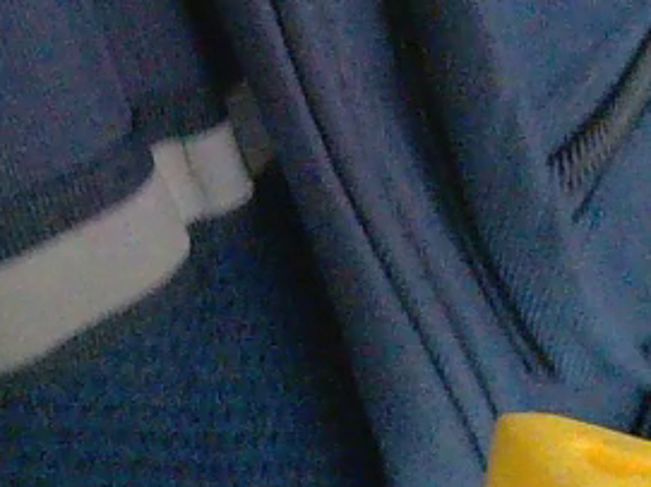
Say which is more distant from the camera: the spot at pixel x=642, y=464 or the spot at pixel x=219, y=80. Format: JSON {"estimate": "spot at pixel x=219, y=80"}
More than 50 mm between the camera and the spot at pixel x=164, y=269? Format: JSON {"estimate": true}
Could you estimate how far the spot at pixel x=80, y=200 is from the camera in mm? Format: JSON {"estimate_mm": 96}
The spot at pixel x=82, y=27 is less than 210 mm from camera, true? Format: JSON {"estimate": true}
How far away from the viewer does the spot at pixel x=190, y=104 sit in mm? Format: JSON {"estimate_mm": 110}
